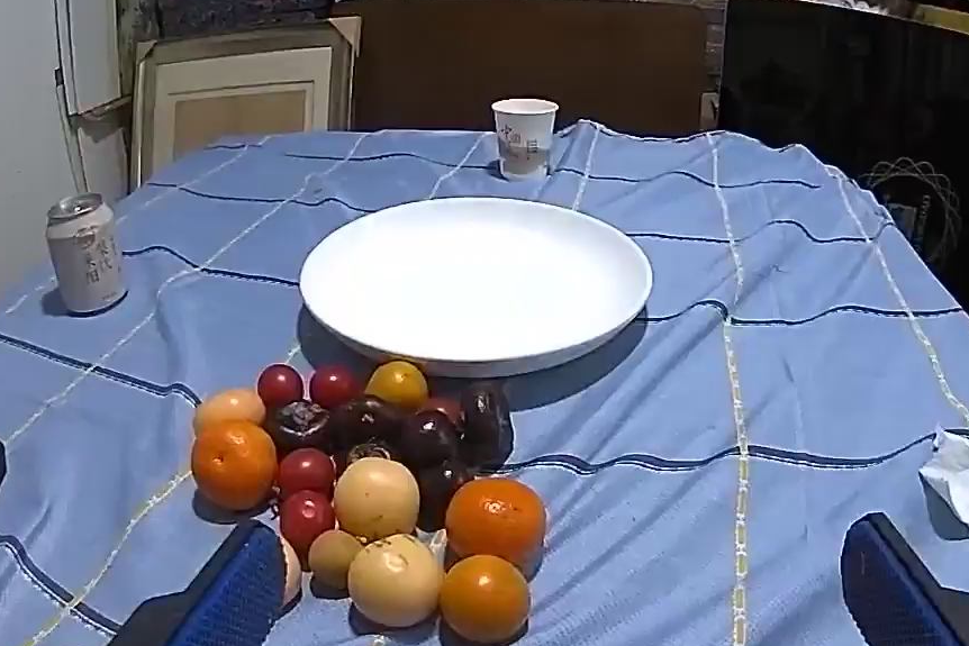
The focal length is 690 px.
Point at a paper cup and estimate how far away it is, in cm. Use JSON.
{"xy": [522, 123], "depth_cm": 73.7}
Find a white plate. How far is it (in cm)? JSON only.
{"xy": [453, 285], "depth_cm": 53.6}
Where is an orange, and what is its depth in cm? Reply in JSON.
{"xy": [235, 453], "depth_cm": 31.7}
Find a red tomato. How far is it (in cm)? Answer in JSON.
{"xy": [304, 513], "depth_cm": 30.0}
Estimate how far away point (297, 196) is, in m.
0.718
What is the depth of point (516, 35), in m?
1.514
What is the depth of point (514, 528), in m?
0.296
